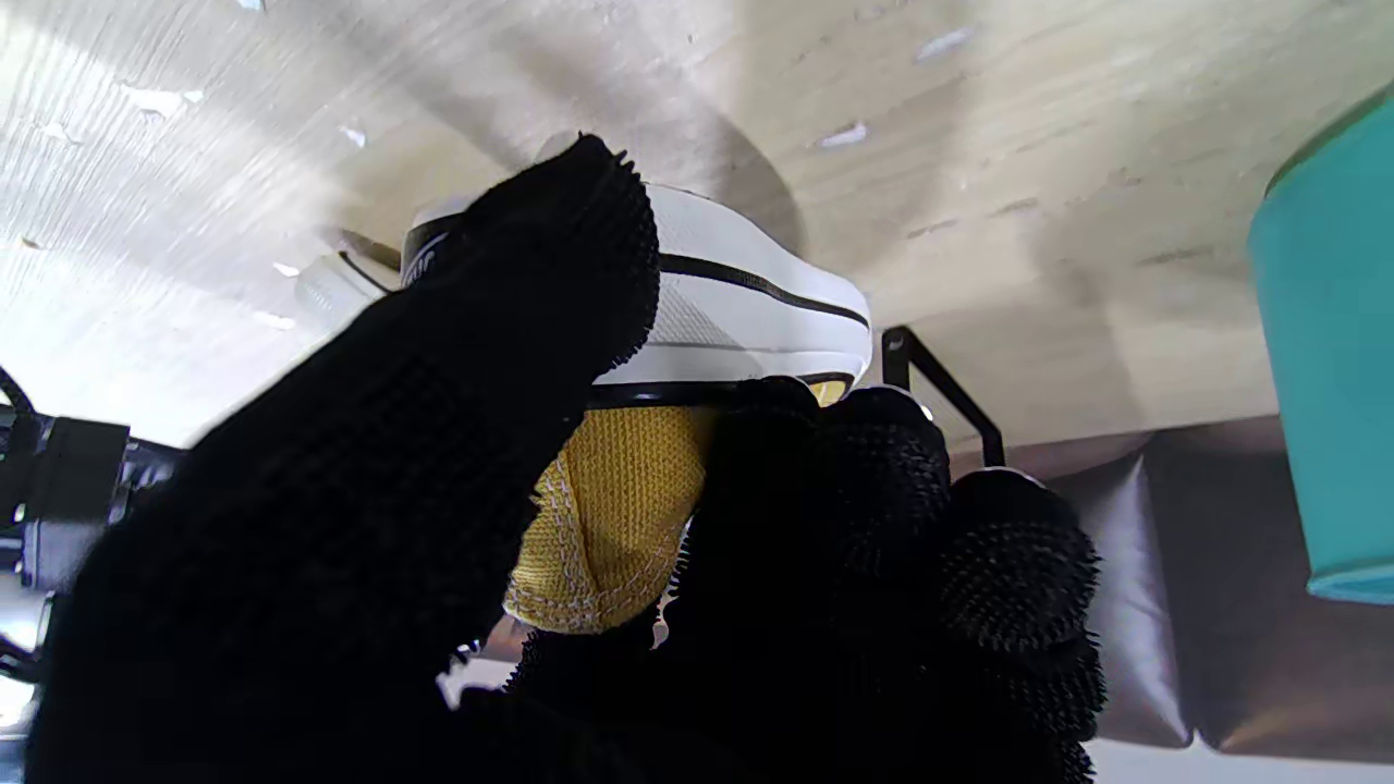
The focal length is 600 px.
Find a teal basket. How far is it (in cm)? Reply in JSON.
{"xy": [1323, 221], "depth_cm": 19.9}
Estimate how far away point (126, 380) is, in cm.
60.1
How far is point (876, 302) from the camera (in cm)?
33.3
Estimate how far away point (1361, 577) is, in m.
0.18
